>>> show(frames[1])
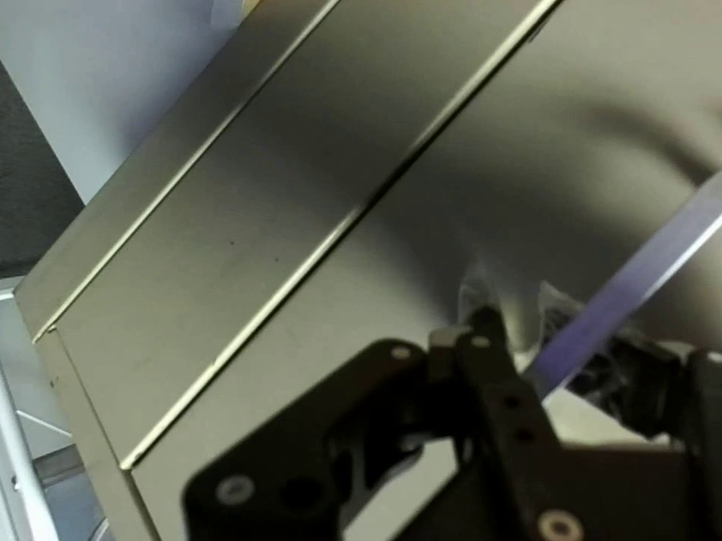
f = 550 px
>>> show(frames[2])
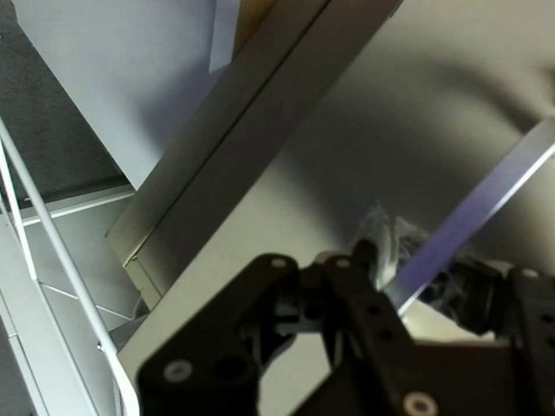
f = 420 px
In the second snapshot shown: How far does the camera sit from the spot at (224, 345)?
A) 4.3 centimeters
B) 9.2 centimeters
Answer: B
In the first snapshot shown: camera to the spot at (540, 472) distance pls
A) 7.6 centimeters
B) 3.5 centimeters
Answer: A
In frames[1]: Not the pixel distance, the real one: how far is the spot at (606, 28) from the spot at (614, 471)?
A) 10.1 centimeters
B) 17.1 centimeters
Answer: B
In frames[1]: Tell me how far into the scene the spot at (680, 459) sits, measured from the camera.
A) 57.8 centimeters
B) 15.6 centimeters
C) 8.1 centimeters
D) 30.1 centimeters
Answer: C
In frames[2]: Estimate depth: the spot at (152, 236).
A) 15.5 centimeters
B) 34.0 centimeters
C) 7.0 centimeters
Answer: B
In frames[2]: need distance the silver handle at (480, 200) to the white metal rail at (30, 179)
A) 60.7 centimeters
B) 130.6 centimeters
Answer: A
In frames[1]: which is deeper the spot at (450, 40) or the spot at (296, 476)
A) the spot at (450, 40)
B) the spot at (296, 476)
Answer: A
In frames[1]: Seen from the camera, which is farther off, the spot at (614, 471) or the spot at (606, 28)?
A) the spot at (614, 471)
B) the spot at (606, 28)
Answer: B
